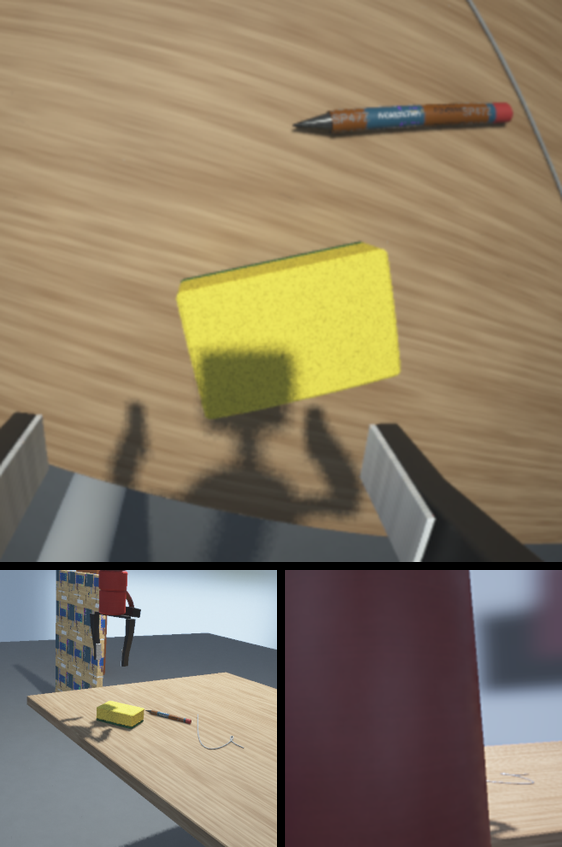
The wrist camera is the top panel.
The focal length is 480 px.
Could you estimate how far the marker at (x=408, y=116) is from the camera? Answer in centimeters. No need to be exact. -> 25cm
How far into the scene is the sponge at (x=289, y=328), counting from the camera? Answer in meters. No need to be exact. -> 0.24m
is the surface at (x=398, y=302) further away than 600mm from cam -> Nope
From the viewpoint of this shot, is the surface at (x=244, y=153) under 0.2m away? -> Nope
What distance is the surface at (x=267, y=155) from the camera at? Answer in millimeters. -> 256mm
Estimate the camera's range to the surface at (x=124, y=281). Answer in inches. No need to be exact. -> 10in
